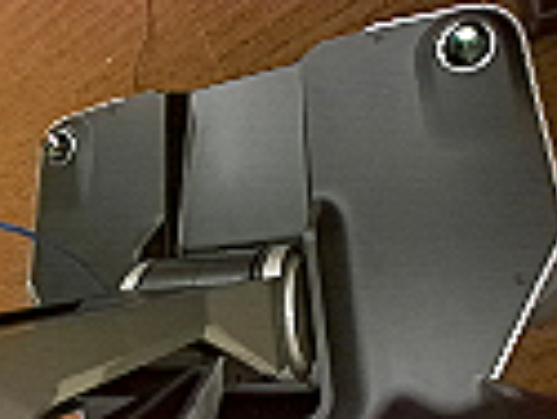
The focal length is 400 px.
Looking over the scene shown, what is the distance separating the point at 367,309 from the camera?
39.3cm

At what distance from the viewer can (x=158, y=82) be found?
0.880 meters

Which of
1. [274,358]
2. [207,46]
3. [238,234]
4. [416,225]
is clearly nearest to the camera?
[274,358]

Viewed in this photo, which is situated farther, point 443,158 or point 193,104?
point 193,104

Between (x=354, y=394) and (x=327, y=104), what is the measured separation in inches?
12.01

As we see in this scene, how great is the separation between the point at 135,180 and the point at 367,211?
30.9 centimetres

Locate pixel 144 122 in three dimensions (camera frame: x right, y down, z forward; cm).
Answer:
(-18.1, -11.8, 55.1)

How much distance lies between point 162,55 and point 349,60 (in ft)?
1.728

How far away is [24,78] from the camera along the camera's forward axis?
0.999 meters

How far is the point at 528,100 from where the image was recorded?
15.04 inches

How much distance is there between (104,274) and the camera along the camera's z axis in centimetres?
52.9

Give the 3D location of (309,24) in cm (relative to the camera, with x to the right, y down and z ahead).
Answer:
(5.8, -34.1, 73.9)

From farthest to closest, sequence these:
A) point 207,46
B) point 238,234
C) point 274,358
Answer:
point 207,46
point 238,234
point 274,358

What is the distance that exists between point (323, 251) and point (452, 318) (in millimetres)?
137

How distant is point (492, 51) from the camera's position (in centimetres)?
39.5

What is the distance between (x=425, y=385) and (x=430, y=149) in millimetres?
227

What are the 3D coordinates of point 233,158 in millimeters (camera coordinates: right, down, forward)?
(-57, -67, 524)

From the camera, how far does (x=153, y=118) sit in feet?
1.793

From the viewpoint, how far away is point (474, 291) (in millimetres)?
370

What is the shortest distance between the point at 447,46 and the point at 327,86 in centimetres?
13.1

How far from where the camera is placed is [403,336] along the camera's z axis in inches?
15.02

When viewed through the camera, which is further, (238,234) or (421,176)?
(238,234)
